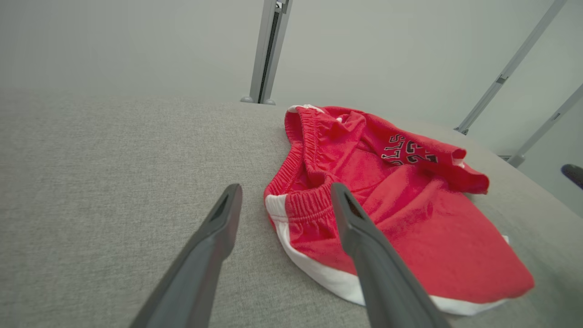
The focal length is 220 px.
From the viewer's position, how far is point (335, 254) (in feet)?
0.456

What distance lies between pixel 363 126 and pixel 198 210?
225 millimetres

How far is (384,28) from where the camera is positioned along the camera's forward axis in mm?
646

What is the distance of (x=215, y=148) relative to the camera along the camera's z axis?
22.8 cm

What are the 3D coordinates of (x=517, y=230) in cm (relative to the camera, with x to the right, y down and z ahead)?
(29.1, 7.3, 27.7)

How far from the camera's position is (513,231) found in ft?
0.892

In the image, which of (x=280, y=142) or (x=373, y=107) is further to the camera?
(x=373, y=107)

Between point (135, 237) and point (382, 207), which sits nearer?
point (135, 237)

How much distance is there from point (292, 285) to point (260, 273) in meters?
0.022

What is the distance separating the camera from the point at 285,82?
668 millimetres

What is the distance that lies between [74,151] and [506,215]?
496 millimetres

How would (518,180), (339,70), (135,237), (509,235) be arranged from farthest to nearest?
(339,70), (518,180), (509,235), (135,237)

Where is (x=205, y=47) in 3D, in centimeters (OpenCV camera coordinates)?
(-21.7, -31.3, 54.0)

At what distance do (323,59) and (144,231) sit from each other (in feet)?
2.178

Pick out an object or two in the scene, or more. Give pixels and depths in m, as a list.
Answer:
- dark lettering (409,150): 0.251 m

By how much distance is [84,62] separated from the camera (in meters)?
0.475

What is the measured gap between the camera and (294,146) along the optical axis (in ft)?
0.735

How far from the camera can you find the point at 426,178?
0.237 m
